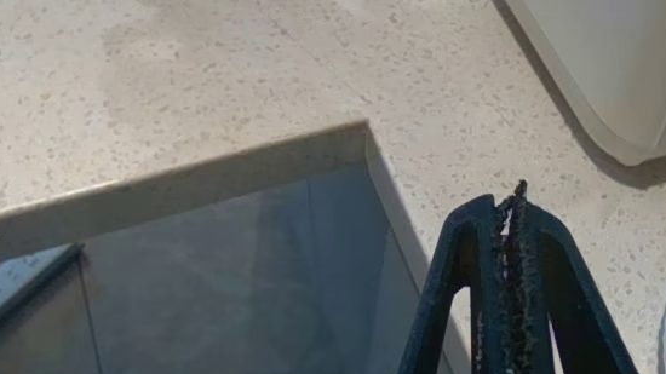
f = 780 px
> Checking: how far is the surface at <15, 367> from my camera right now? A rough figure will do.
120 cm
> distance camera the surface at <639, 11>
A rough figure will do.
30 cm
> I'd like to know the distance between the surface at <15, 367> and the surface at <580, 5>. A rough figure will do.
110 cm
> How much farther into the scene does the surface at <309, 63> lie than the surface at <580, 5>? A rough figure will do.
8 cm
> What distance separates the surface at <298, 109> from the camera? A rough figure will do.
41 cm
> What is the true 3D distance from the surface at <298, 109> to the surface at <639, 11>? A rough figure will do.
18 cm
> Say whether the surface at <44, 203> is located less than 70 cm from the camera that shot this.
yes
